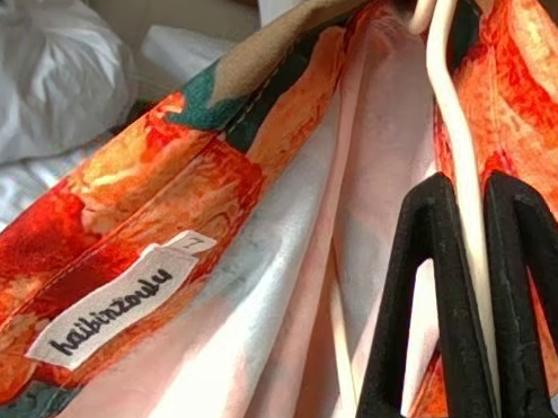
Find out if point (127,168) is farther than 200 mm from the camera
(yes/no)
No

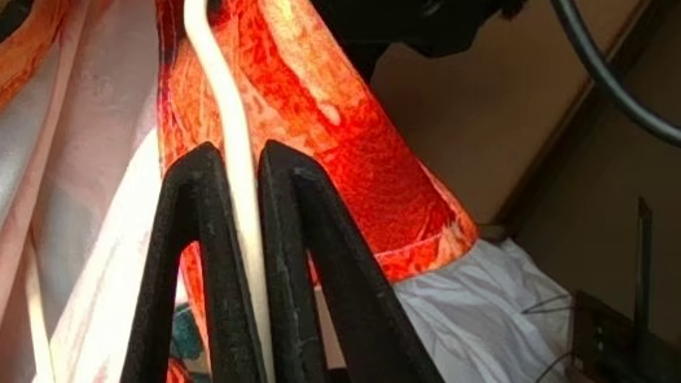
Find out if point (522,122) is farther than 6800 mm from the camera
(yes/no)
No

